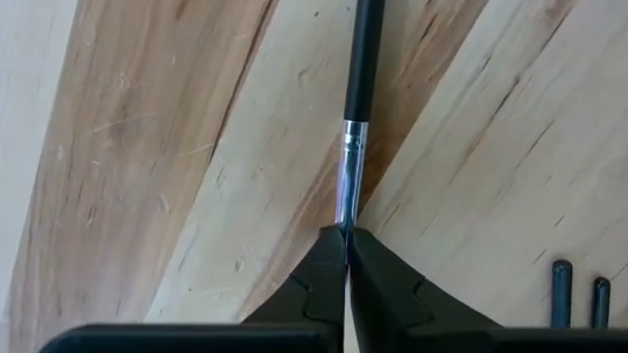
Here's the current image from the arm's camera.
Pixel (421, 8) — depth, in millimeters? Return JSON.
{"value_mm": 81}

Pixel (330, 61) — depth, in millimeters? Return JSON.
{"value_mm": 86}

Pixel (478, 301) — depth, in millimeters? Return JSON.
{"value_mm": 106}

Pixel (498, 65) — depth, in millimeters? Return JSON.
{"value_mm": 85}

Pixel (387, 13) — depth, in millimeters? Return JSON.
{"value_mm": 82}

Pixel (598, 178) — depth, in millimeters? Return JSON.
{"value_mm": 93}

